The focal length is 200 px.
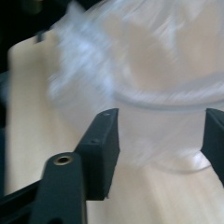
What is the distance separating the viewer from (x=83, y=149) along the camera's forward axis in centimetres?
7.3

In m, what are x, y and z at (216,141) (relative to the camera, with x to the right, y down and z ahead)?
(0.044, 0.012, 0.079)

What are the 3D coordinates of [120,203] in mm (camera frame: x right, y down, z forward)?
(11, 111, 249)

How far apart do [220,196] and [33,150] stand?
0.27 metres

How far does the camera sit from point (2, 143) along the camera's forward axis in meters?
0.36

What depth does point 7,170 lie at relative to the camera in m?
0.33

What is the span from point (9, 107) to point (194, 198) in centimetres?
35.2

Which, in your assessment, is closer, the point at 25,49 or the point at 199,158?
the point at 199,158

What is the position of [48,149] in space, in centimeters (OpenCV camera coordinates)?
(-9.4, 5.6, 32.8)

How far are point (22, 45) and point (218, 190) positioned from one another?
0.52 meters

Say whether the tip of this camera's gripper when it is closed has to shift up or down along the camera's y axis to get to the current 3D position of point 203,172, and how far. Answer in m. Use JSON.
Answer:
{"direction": "down", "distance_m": 0.069}

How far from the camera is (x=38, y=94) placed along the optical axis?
0.41m

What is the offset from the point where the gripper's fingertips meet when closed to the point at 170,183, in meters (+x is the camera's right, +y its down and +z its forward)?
(0.045, 0.082, 0.132)

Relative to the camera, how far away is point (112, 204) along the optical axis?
25.1 centimetres

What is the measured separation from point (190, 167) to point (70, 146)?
0.579 feet

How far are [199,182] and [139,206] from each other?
0.08 meters

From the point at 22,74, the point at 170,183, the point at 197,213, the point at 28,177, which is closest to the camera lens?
the point at 197,213

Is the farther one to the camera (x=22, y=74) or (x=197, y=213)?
(x=22, y=74)

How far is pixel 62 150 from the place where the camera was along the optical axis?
0.32m

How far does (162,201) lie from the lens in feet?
0.77

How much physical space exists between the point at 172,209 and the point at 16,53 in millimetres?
473

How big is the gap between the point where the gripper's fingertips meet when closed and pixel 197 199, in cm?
16.3

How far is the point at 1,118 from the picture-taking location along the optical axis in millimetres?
537

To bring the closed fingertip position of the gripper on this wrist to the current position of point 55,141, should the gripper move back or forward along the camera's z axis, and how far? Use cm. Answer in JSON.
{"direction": "forward", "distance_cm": 22.3}

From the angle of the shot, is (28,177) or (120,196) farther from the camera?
(28,177)

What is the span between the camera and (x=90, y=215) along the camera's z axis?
0.25 meters

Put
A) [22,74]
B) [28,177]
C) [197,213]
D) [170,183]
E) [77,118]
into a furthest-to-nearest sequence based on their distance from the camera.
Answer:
[22,74] → [77,118] → [28,177] → [170,183] → [197,213]
